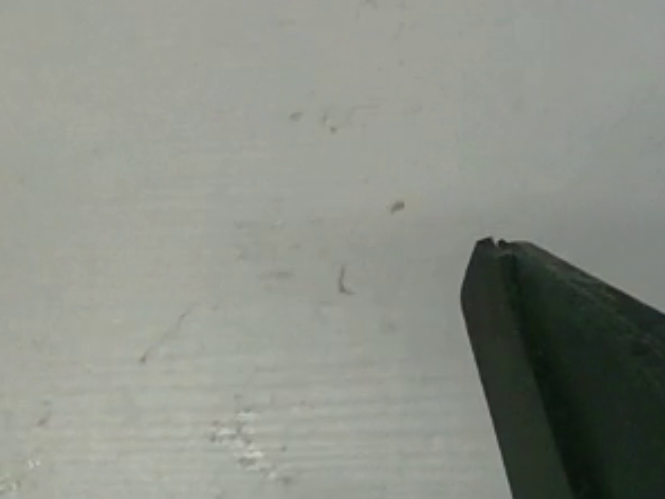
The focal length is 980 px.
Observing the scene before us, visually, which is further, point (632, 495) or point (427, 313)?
point (427, 313)

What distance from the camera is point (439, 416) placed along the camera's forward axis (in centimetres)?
28.5

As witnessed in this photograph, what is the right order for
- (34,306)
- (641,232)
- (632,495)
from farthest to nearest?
(34,306) → (641,232) → (632,495)

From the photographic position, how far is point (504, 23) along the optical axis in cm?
31.6

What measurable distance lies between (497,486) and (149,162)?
0.146 metres

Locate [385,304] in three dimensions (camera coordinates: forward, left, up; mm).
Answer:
(296, -15, -16)

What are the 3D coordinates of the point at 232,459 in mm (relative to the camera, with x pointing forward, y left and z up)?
(290, 30, -60)

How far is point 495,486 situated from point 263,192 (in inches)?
4.32

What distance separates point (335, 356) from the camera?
0.965ft

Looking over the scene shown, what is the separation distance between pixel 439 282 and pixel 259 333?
0.056 metres

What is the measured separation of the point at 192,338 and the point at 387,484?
0.072 meters

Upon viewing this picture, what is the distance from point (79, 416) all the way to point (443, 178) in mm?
133

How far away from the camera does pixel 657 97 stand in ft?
0.991

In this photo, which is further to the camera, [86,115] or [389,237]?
[86,115]

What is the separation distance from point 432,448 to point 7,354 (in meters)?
0.135

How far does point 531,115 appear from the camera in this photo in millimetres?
306

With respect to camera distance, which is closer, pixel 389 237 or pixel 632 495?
pixel 632 495

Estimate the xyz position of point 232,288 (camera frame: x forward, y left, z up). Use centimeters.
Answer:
(30.4, 3.1, -1.2)

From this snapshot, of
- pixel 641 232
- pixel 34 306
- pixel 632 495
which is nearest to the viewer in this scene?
pixel 632 495

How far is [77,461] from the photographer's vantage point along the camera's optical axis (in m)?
0.296

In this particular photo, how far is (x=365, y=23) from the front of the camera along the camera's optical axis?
12.75 inches

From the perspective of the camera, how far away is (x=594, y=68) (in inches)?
12.11

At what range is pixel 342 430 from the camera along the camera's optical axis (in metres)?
0.288
